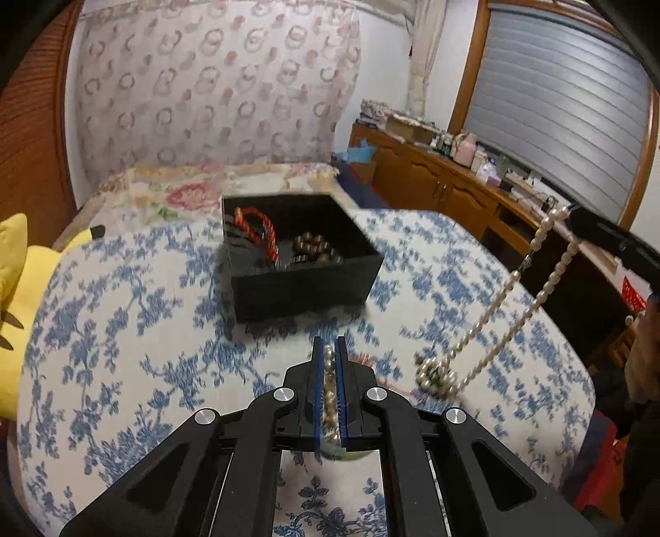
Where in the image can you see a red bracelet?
(256,231)

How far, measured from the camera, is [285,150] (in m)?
1.918

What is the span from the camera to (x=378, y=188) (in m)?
1.887

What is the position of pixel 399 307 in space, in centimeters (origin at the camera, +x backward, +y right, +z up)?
(-25.7, 7.3, -2.7)

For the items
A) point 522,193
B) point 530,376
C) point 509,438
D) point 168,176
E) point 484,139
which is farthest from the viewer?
point 484,139

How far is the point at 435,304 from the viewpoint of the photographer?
0.891ft

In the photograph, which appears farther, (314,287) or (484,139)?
(484,139)

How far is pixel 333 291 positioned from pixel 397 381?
0.310ft

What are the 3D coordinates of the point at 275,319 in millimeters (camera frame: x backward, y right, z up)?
(-216, -47, -34)

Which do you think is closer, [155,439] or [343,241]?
[155,439]

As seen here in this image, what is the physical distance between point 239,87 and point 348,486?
2.137 metres

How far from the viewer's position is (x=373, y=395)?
77mm

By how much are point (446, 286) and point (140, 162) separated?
2.150m

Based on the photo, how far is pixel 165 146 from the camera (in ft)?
4.696

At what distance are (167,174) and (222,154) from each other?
0.828 meters

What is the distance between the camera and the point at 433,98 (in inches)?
62.94

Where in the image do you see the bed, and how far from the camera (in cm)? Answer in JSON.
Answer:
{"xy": [124, 331], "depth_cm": 16.6}

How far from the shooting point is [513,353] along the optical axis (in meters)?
0.234

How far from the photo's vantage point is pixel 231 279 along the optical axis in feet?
0.547
